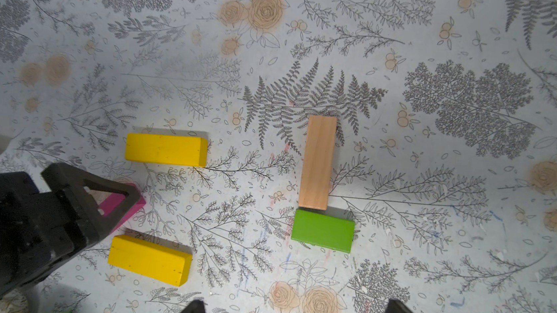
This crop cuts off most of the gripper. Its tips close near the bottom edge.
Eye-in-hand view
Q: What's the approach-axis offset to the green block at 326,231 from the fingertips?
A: Around 11.7 centimeters
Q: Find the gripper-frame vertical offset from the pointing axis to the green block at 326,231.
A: Down 5.0 centimeters
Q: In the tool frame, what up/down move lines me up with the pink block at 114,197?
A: Down 2.4 centimeters
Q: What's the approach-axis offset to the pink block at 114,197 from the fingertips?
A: Around 13.4 centimeters
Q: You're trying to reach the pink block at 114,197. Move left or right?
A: Left
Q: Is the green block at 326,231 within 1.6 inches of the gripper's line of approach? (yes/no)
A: No
